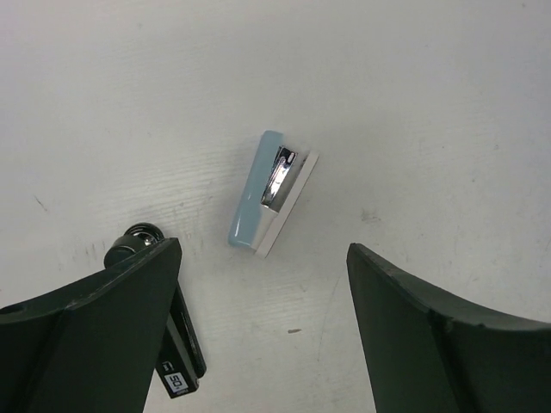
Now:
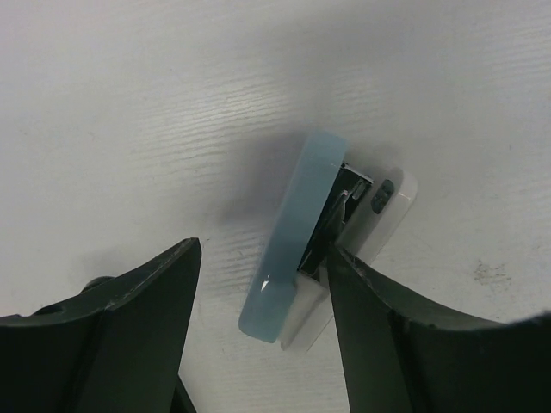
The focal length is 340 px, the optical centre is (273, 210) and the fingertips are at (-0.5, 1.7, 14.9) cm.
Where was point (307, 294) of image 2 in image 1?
[267, 215]
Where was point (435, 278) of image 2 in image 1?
[340, 219]
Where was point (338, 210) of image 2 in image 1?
[279, 169]
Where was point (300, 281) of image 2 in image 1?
[263, 208]
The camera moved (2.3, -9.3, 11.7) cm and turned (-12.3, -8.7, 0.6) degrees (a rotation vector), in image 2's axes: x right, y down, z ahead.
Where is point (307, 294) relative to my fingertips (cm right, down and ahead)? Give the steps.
Same point in image 1: (267, 215)
Lens distortion: small
With the camera's turn undone = (267, 215) rotated by (12.3, 8.7, -0.6) degrees = (319, 140)
Shift in y = 140 - 294 = -154 px
Pixels from centre = 140 - 210 = -70 px
Depth = (focal length * move down - pixels from centre * move ahead) / shift = (340 * (-9.3) - (-70) * 11.7) / (-154) = (-3162 - (-819)) / (-154) = -2343 / (-154) = 15.2 cm
Right of the camera = (x - centre x) * depth / focal length = (307 - 273) * 15.2 / 340 = 1.5 cm
Down from the camera = (y - centre y) * depth / focal length = (294 - 210) * 15.2 / 340 = 3.8 cm
From the fingertips = (right, down, depth) - fingertips = (1.5, 3.8, 15.2) - (-0.5, 1.7, 14.9) = (2.0, 2.1, 0.3) cm
Between the fingers? maybe
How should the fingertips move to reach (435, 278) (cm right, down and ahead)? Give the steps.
Same point in image 1: (340, 219)
Lens distortion: small
With the camera's turn undone = (340, 219) rotated by (12.3, 8.7, -0.6) degrees = (397, 143)
Shift in y = 143 - 278 = -135 px
Pixels from centre = 143 - 210 = -67 px
Depth = (focal length * move down - pixels from centre * move ahead) / shift = (340 * (-9.3) - (-67) * 11.7) / (-135) = (-3162 - (-783.9)) / (-135) = -2378.1 / (-135) = 17.6 cm
Right of the camera = (x - centre x) * depth / focal length = (435 - 273) * 17.6 / 340 = 8.4 cm
Down from the camera = (y - centre y) * depth / focal length = (278 - 210) * 17.6 / 340 = 3.5 cm
From the fingertips = (right, down, depth) - fingertips = (8.4, 3.5, 17.6) - (-0.5, 1.7, 14.9) = (8.9, 1.8, 2.7) cm
Between the fingers? no
